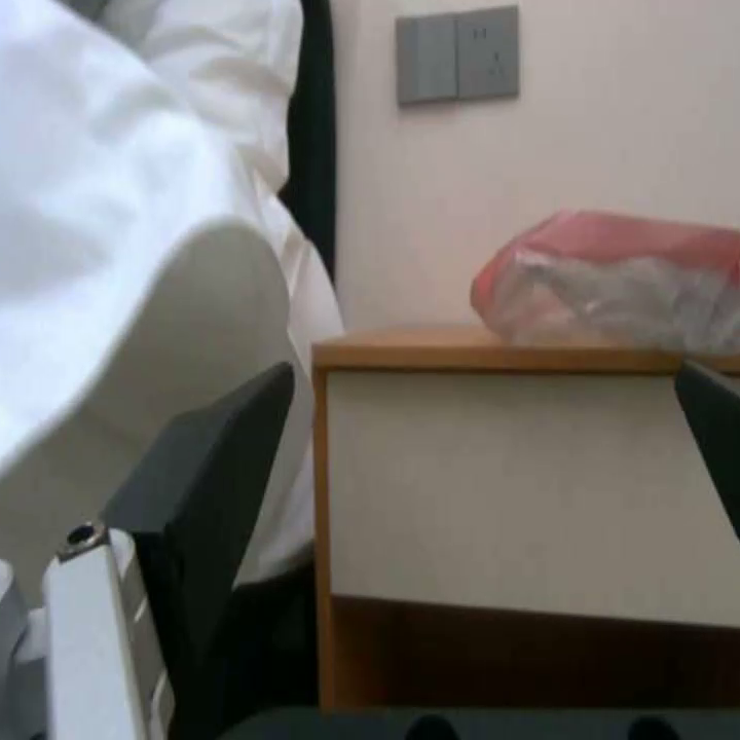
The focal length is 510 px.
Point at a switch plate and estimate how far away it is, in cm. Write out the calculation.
Pixel: (486, 32)
Edge pixels: (457, 53), (518, 52)
Size in the image = √((518 - 457)² + (53 - 52)²) = 61 px
Actual size ≈ 8.5 cm
Distance = focal length × actual size / size in the image = 510 × 8.5 / 61 = 71.1 cm
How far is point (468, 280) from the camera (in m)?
0.726
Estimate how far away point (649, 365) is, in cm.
36.2
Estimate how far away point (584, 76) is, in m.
0.680
